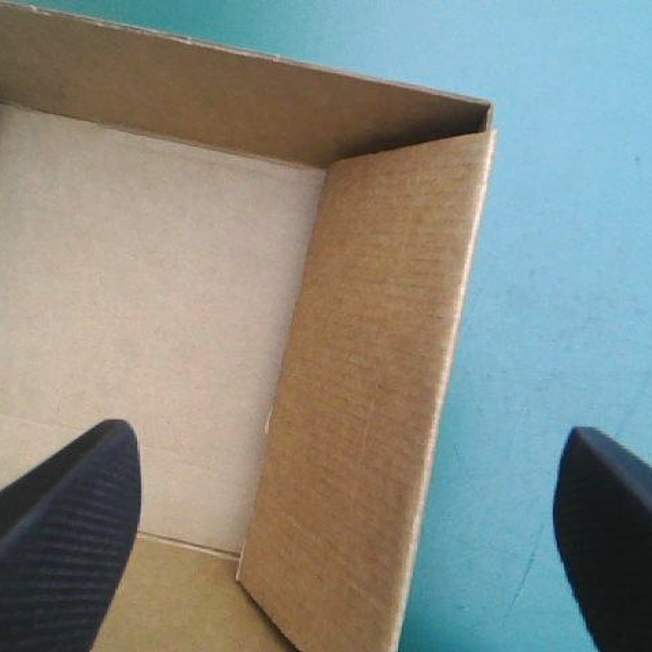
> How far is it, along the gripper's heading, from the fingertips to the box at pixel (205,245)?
about 18.5 cm
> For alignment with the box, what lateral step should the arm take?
left: 6.3 cm
